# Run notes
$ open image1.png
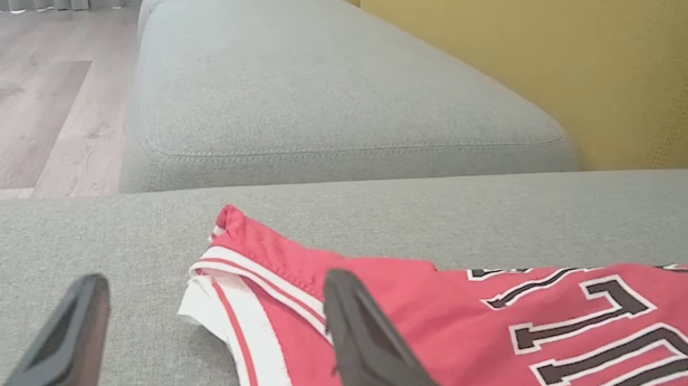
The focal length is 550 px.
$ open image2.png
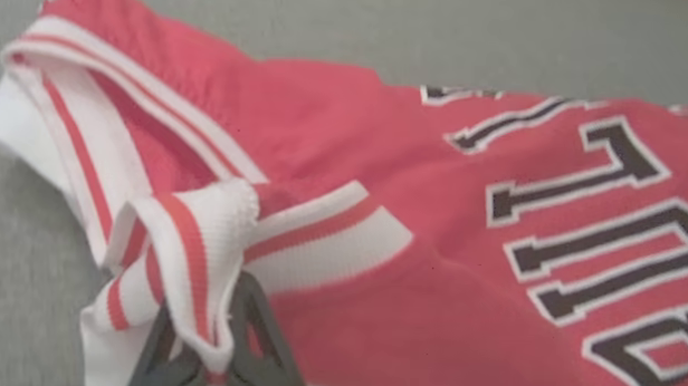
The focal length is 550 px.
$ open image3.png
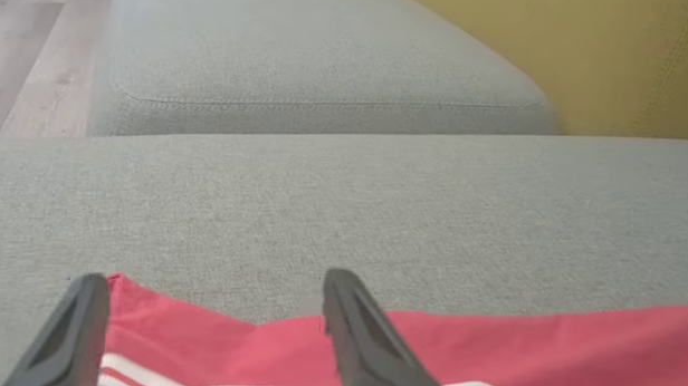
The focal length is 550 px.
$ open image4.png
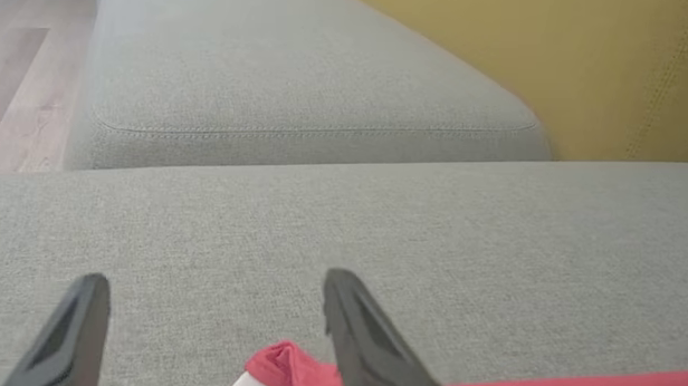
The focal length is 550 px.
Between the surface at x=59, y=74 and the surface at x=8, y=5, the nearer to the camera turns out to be the surface at x=59, y=74.
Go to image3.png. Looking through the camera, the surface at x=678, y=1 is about 65.5 centimetres away.
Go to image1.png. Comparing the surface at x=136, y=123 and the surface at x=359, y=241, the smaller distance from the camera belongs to the surface at x=359, y=241.
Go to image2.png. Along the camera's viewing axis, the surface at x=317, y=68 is 20.5 centimetres out.
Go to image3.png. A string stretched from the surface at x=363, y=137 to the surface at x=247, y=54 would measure 25.5 centimetres.
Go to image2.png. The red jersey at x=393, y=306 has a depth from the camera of 12.5 centimetres.
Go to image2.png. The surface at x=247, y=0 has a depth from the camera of 27.7 centimetres.
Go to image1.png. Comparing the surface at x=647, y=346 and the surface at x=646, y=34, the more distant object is the surface at x=646, y=34.
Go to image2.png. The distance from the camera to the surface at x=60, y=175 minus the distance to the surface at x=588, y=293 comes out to -2.8 centimetres.
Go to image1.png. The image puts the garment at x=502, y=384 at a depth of 23.7 centimetres.
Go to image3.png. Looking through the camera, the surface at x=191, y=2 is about 79.4 centimetres away.
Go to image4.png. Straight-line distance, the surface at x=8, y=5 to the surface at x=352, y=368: 286.7 centimetres.
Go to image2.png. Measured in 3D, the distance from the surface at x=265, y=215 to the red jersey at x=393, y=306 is 3.6 centimetres.
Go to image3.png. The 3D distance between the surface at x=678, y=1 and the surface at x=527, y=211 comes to 42.1 centimetres.
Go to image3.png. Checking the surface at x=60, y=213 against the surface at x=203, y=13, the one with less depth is the surface at x=60, y=213.
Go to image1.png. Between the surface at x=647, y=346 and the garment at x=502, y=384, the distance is 5.9 centimetres.
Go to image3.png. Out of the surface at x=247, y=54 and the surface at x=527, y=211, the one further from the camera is the surface at x=247, y=54.
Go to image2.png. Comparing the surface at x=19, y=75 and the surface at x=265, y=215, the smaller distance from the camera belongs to the surface at x=265, y=215.
